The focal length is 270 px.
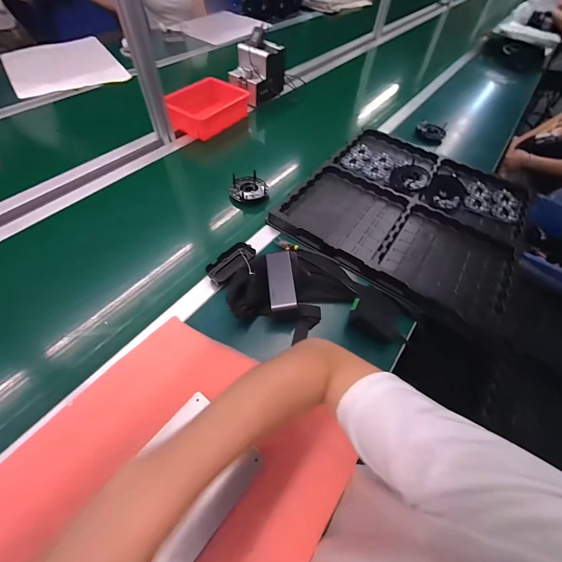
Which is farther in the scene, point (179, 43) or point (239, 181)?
point (179, 43)

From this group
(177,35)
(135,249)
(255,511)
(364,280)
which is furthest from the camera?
(177,35)

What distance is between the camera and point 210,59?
5.459ft

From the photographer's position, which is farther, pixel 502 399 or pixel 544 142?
pixel 544 142

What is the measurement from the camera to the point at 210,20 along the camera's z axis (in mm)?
1400

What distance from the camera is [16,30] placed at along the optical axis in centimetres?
138.0

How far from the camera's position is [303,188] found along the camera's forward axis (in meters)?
0.717

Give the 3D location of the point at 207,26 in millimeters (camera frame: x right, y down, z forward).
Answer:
(-373, -1298, 1402)

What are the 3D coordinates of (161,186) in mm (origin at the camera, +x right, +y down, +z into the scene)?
(-415, -329, 954)

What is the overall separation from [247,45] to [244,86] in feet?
0.412

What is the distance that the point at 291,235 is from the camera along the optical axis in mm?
642

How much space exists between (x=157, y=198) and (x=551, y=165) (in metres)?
1.512

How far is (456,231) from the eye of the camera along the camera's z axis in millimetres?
687

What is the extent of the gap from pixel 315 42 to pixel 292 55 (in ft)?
0.637

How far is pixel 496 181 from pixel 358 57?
132.4 centimetres

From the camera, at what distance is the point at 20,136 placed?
108.7cm

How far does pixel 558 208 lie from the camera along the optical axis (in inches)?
41.26

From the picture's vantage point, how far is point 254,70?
92.7 centimetres

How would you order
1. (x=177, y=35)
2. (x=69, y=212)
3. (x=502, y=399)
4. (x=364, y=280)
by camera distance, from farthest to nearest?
(x=177, y=35)
(x=69, y=212)
(x=502, y=399)
(x=364, y=280)

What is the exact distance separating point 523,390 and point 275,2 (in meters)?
2.134

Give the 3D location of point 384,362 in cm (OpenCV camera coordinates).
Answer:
(19.0, 14.9, 50.3)

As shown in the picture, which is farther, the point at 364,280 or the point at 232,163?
the point at 232,163

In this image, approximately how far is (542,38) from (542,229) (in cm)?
150.0
